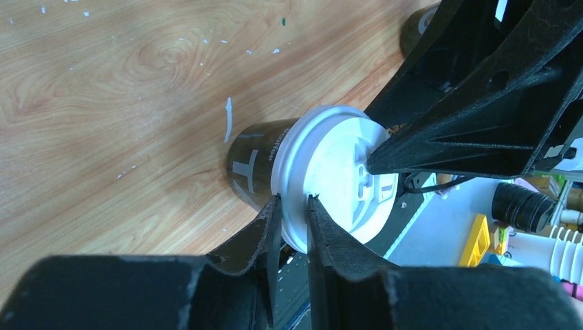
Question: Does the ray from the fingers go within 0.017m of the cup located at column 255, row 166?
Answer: no

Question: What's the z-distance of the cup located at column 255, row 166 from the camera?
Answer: approximately 0.190m

